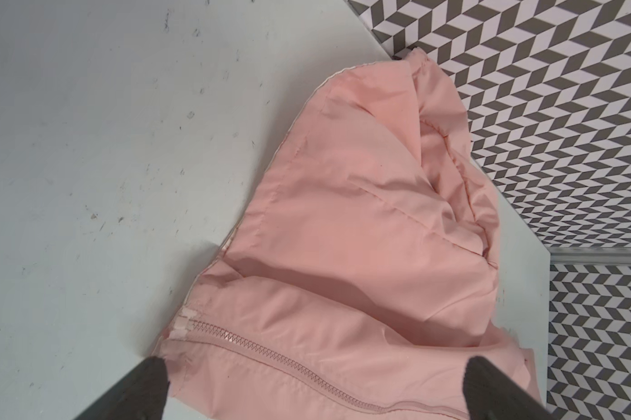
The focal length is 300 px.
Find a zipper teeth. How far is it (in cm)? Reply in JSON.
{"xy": [210, 329], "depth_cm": 23.4}
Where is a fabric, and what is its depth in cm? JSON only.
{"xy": [325, 333], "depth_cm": 25.9}
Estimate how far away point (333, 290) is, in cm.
30.1
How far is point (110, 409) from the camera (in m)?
0.070
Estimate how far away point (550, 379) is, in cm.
76.4
